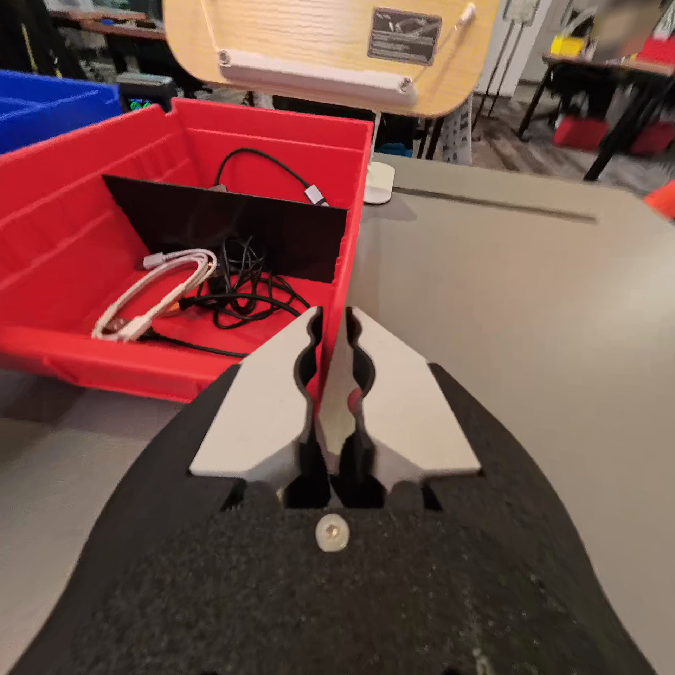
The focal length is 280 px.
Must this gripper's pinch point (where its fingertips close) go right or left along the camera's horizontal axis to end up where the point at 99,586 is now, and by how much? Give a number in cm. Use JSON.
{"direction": "left", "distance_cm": 3.8}

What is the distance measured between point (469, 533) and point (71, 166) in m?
0.303

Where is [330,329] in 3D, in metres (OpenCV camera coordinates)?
(-0.003, -0.004, 0.129)

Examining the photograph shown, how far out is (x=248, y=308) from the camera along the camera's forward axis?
9.38 inches

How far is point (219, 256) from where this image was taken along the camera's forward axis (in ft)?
0.876

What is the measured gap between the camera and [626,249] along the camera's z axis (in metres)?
0.378

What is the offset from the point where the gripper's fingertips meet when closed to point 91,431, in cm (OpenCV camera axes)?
(-14.5, 7.1, 1.6)

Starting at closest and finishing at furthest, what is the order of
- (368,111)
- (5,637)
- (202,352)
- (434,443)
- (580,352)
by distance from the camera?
(434,443), (5,637), (202,352), (580,352), (368,111)

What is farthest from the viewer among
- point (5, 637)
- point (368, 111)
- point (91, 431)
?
point (368, 111)

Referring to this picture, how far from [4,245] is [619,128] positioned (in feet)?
10.383

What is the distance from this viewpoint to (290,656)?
0.038 meters

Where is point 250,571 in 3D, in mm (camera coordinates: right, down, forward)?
(-14, 37, 45)

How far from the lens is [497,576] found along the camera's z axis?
0.044 m

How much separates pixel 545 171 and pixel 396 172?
3.147m

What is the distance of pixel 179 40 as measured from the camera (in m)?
0.307

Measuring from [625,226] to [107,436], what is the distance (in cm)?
66.7

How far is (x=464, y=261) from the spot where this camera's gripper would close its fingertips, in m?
0.242

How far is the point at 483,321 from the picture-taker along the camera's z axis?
26.3cm

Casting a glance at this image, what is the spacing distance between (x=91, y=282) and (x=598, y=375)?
0.413 metres

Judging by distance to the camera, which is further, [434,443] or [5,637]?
[5,637]

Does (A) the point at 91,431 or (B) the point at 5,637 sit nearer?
(B) the point at 5,637

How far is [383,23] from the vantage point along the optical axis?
0.291 meters

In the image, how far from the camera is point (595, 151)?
3.302 metres

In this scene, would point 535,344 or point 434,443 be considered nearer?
point 434,443

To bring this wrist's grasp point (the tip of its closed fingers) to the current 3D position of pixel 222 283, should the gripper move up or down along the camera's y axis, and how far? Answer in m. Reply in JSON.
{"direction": "up", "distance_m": 0.032}

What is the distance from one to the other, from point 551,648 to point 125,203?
32.4 cm

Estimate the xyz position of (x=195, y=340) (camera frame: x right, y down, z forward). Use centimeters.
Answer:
(-10.9, 0.2, 21.6)
